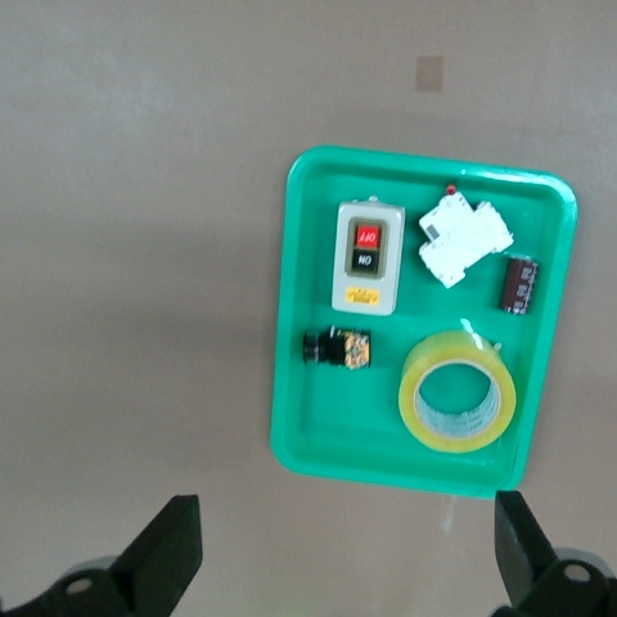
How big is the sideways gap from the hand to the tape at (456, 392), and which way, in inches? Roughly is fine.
right: 3 in

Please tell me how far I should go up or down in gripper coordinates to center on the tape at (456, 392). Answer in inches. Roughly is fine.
down: 2 in

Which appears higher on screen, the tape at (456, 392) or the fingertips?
the tape at (456, 392)

